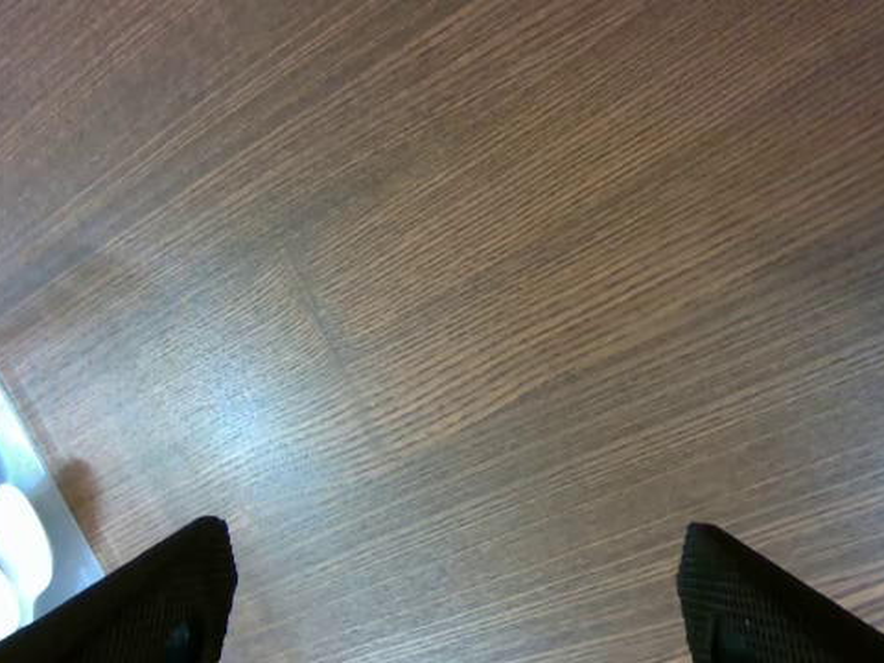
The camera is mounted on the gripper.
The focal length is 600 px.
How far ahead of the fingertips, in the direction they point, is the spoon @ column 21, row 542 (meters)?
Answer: Roughly 0.137 metres
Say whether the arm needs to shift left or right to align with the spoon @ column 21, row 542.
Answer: Left
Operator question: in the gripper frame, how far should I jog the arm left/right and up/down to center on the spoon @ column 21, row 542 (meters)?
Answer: 0.203 metres to the left / 0.134 metres down
